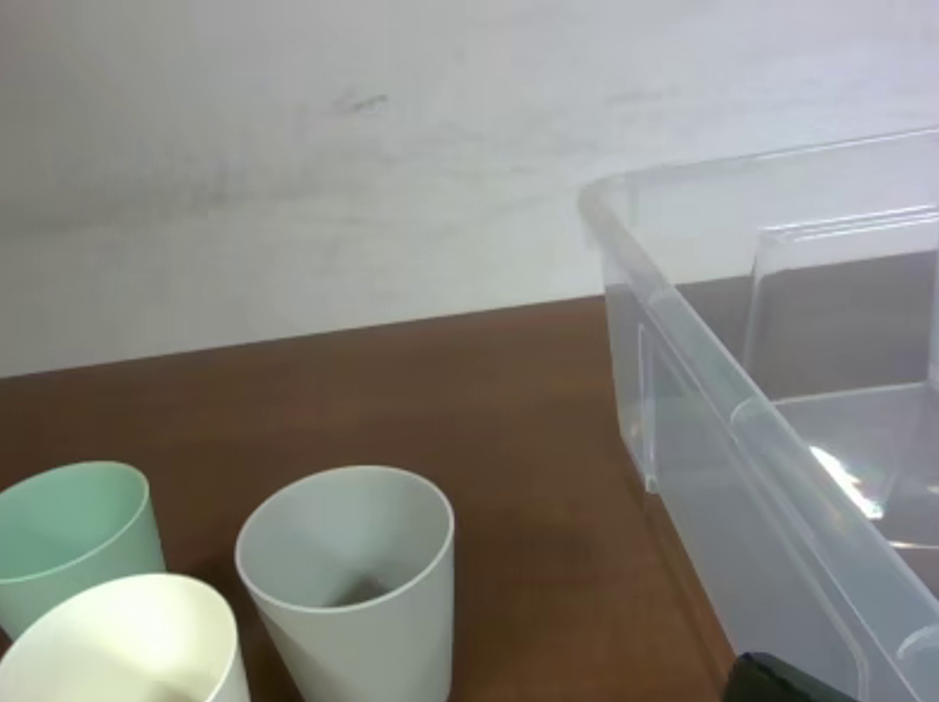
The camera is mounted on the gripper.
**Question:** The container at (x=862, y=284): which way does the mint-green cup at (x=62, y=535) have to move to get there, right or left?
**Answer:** right

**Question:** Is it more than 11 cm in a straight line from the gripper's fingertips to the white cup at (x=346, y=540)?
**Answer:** yes

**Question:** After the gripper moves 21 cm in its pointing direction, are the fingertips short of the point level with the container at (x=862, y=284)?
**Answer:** yes

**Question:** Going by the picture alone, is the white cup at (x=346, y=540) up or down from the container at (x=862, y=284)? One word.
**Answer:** down

